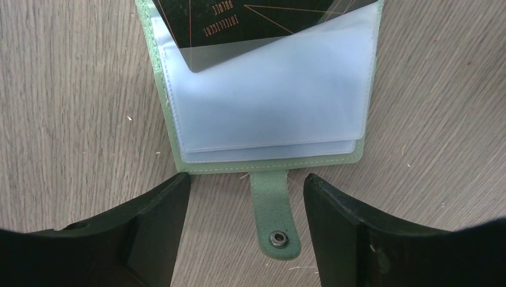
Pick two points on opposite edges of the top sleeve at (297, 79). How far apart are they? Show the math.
Actual span ≈ 9.8 cm
Edge pixels: (166, 95), (373, 70)
Apparent span = √((373 - 166)² + (95 - 70)²) = 209 px
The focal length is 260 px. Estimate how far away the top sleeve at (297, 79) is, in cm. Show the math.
Depth = focal length × actual span / apparent span = 260 × 9.8 / 209 = 12.2 cm
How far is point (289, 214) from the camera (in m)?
0.140
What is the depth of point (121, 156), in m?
0.142
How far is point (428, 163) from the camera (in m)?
0.156
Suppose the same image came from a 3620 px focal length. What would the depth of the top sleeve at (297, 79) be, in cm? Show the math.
Depth = focal length × actual span / apparent span = 3620 × 9.8 / 209 = 169.7 cm
